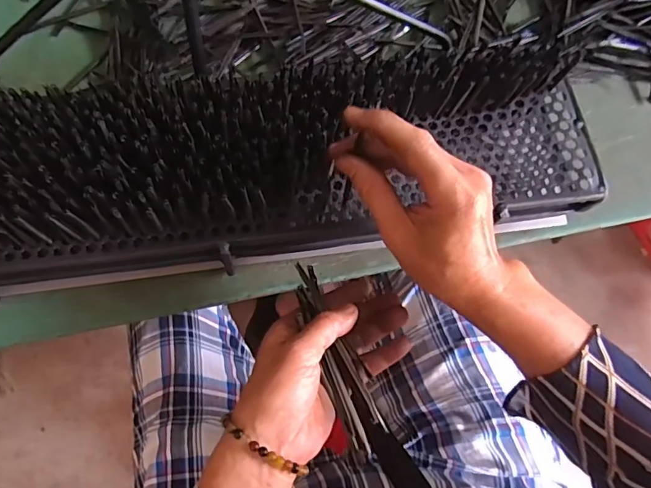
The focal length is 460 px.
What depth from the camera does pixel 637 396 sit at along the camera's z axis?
28.9 cm

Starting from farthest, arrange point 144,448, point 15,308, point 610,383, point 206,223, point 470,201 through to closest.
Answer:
point 144,448, point 15,308, point 206,223, point 610,383, point 470,201

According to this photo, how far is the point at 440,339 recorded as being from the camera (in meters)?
0.485

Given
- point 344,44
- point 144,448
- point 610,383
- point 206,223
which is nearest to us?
point 610,383

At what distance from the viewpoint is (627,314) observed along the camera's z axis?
3.835 feet

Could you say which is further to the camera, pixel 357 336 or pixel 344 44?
pixel 344 44

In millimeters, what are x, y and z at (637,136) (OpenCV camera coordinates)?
(319, -113, 526)

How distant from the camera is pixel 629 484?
0.294 metres

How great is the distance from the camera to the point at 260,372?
11.45 inches

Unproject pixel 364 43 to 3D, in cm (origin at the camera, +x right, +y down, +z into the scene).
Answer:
(3.9, -21.6, 50.3)

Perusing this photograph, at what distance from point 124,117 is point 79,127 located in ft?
0.106

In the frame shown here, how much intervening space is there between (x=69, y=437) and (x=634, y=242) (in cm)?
133.7

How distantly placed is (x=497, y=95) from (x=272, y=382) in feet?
0.983

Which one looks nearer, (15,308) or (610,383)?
(610,383)

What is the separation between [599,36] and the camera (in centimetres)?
54.3

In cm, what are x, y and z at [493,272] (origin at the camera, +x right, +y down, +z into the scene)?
(9.9, 1.7, 29.6)

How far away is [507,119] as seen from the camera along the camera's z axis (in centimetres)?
41.0

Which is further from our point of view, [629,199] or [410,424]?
[629,199]

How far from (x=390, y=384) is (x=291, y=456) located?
21.5cm

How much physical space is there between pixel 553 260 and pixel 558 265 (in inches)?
0.65

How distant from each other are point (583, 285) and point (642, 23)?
752 millimetres

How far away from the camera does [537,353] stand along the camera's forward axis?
0.295 m

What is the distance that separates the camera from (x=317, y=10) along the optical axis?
1.655 feet
